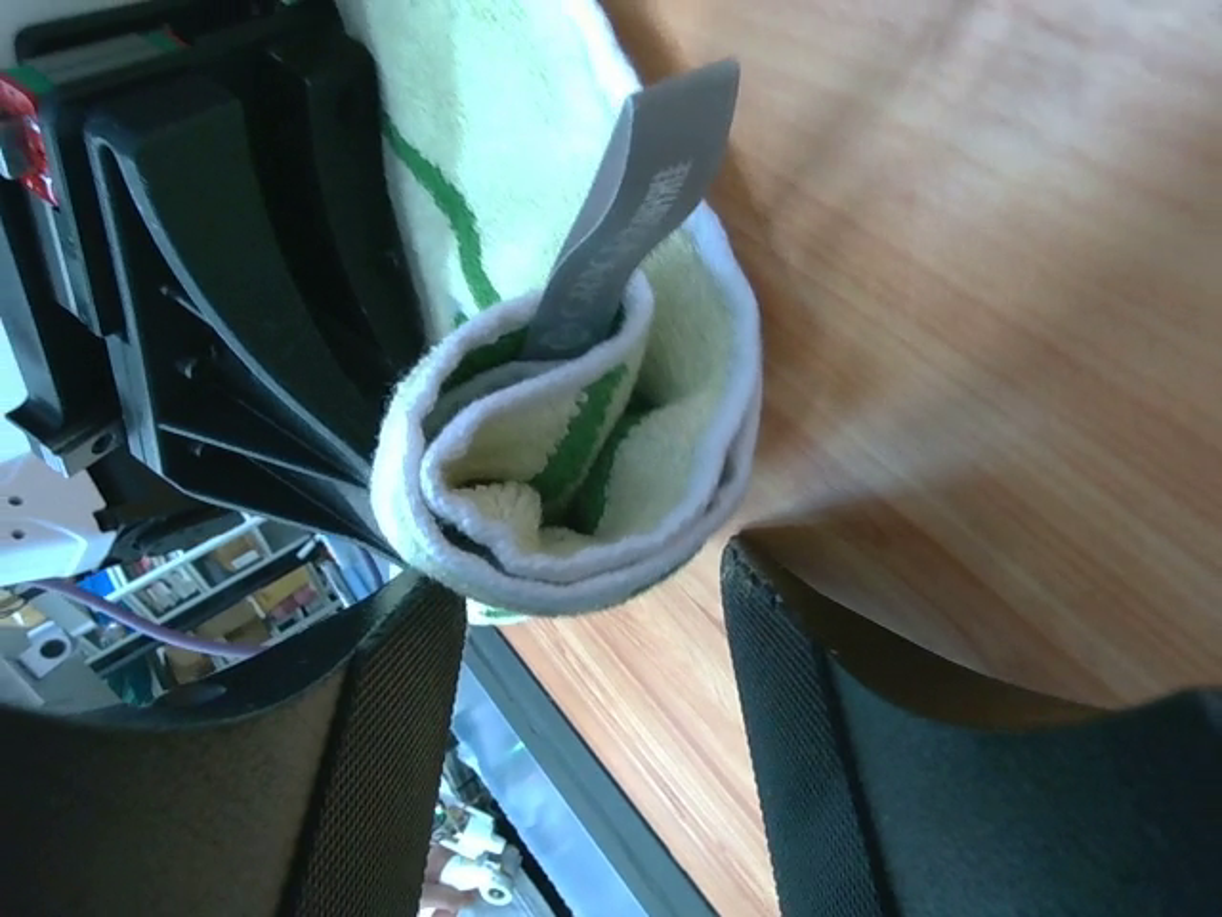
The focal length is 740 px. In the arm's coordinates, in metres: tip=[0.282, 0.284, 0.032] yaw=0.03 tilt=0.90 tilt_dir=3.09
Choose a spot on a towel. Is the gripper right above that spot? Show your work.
Towel: at (548, 488)
Spot straight below the gripper: (674, 506)
Offset right in the image: about 0.007 m (measured parallel to the ground, though from here the point appears left of the landing spot)
Offset up in the image: about 0.037 m
Image right, in the arm's axes = (cos(yaw), sin(yaw)) = (cos(0.03), sin(0.03)) = (1.000, 0.030)
Image up, in the arm's axes = (-sin(yaw), cos(yaw)) = (-0.030, 1.000)
Move = offset right * image right + offset up * image up = 0.007 * (1.000, 0.030) + 0.037 * (-0.030, 1.000) = (0.006, 0.037) m
Goal = tip + move = (0.282, 0.284) + (0.006, 0.037) = (0.288, 0.321) m
Distance to move = sqrt(0.006^2 + 0.037^2) = 0.037 m
Lined up (within 0.02 m)? 0.037 >= 0.02, so no
